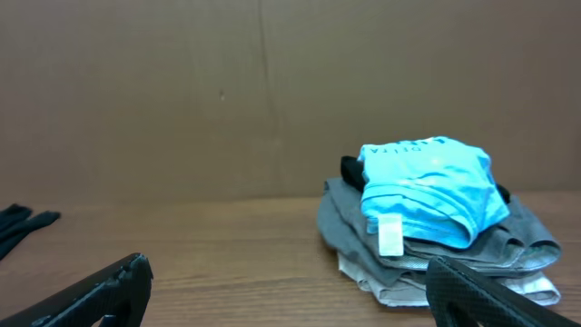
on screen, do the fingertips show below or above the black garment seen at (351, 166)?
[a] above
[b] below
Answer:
b
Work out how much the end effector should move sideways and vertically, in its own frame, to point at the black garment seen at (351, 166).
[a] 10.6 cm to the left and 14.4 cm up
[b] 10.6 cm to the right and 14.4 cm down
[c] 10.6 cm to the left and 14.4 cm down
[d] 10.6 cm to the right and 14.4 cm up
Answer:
b
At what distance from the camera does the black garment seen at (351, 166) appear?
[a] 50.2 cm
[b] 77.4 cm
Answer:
a
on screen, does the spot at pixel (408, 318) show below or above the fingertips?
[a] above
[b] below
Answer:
b
